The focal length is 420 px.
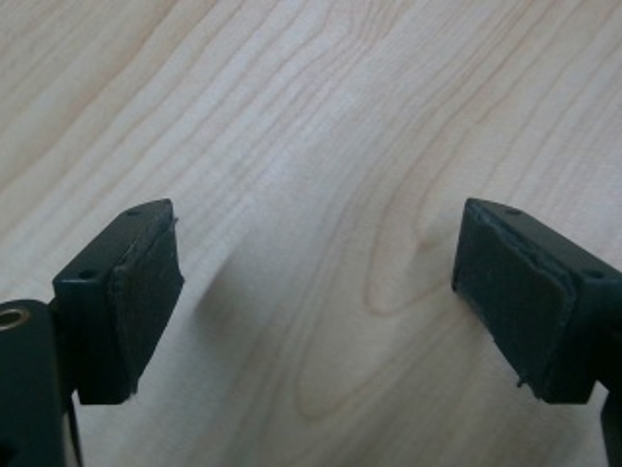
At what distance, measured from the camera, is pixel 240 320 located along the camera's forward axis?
4.29 inches

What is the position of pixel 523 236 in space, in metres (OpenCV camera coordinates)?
(0.038, 0.001, 0.077)

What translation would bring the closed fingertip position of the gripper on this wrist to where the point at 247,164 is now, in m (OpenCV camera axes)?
(-0.022, -0.022, 0.012)

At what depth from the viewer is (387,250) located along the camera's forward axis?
11.3 cm

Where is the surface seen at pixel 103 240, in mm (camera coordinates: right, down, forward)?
(-39, 1, 77)

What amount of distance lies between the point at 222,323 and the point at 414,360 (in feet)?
0.161

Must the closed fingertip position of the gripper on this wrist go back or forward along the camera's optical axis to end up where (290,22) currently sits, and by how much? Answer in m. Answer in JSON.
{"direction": "forward", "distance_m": 0.028}

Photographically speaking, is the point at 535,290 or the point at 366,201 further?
the point at 366,201

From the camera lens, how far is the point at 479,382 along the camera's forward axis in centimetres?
10.1

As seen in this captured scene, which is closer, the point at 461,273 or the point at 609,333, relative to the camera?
the point at 609,333

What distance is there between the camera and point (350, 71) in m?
0.132

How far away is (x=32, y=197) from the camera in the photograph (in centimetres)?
12.5

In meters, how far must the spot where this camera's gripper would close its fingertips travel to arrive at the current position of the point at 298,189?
0.018

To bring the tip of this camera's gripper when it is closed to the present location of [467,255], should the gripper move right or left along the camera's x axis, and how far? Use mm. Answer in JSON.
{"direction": "right", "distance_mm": 30}

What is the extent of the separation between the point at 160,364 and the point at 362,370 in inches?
2.02

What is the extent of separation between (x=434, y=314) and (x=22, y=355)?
0.087 meters

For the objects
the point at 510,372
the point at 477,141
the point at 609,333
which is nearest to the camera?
the point at 609,333

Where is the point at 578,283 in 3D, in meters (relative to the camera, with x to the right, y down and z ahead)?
(0.040, 0.007, 0.065)

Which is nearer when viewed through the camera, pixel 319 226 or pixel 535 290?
pixel 535 290

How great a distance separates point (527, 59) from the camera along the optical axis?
0.424 feet

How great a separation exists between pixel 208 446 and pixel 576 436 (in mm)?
83

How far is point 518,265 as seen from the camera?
0.249ft

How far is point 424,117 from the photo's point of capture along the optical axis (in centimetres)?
12.5

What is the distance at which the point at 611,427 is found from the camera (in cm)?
6.7

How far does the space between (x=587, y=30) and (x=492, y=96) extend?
3.7 cm

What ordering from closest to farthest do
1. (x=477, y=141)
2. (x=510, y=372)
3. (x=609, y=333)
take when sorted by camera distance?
(x=609, y=333), (x=510, y=372), (x=477, y=141)

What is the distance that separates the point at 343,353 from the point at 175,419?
4.4 centimetres
